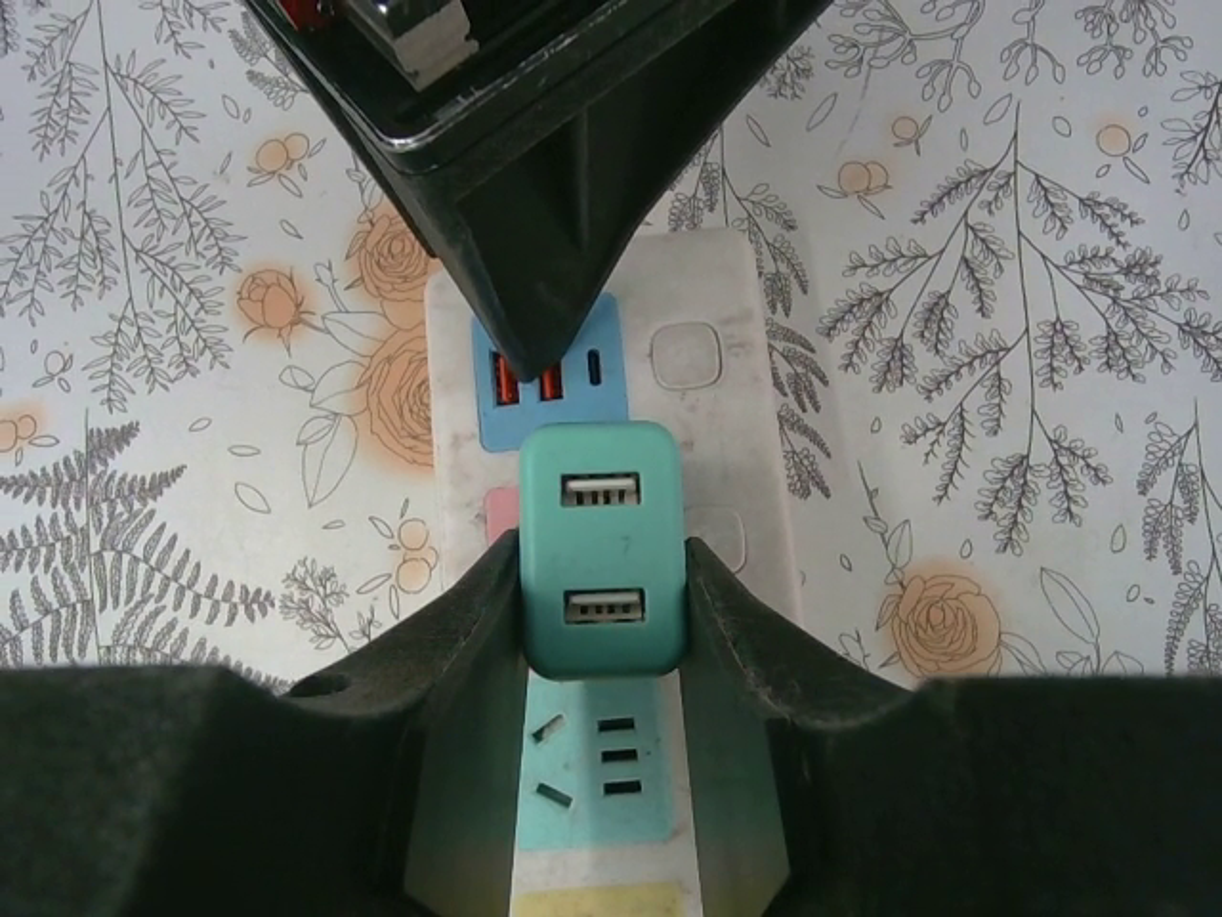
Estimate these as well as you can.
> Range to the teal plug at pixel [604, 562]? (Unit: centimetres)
around 11.6 cm
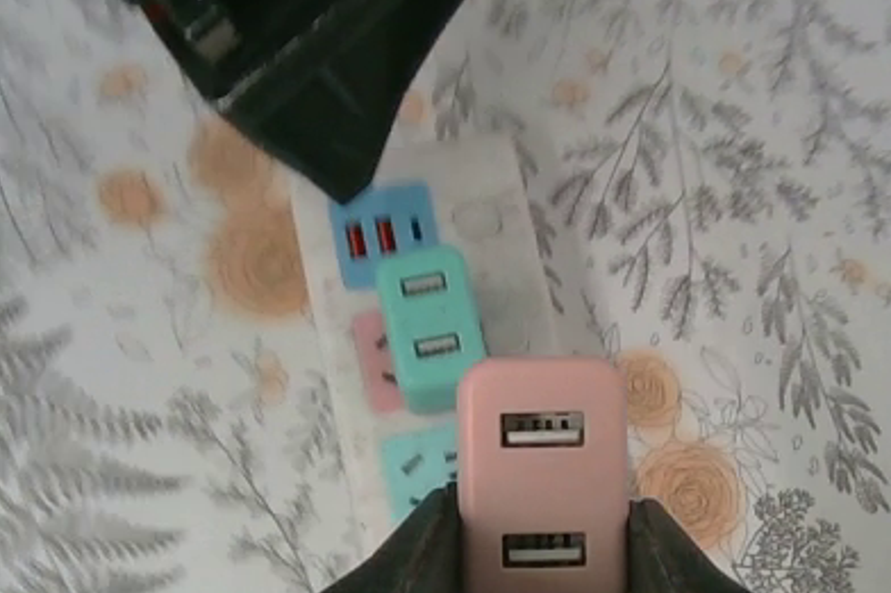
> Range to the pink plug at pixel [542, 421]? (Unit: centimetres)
around 13.3 cm
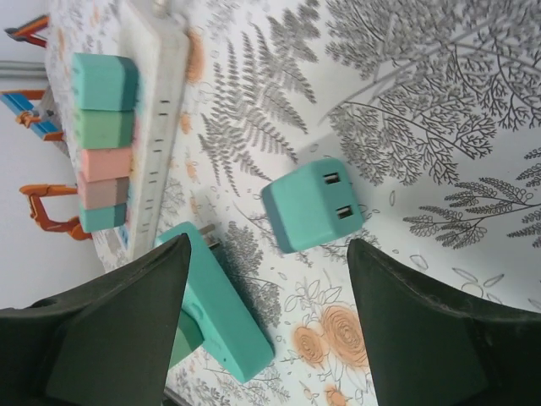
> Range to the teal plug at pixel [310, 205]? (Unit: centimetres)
around 16.3 cm
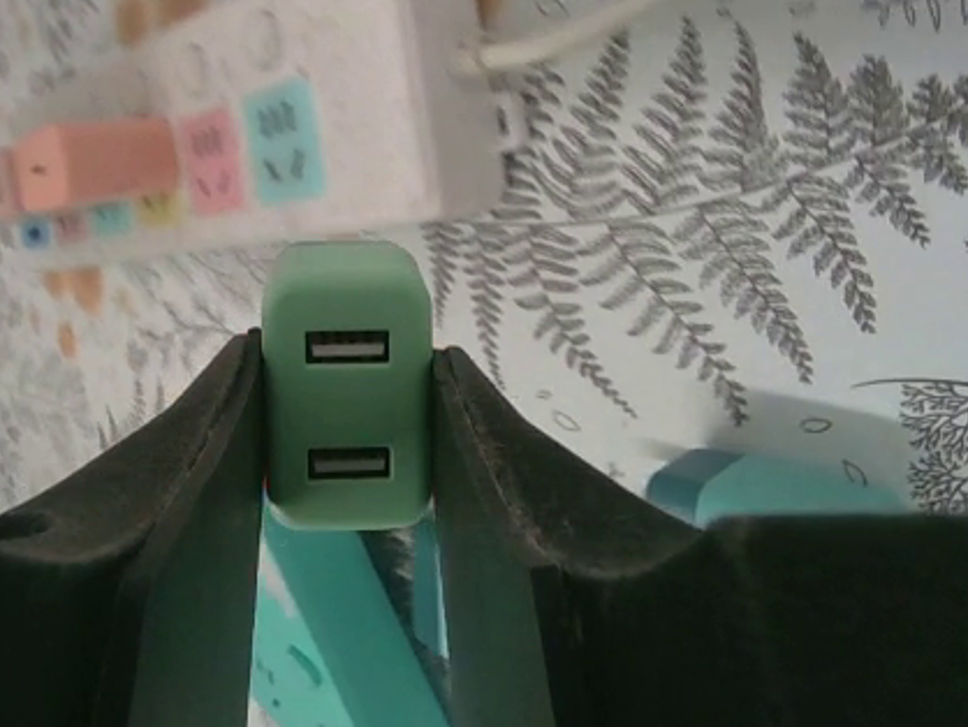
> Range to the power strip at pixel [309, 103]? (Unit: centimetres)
around 26.0 cm
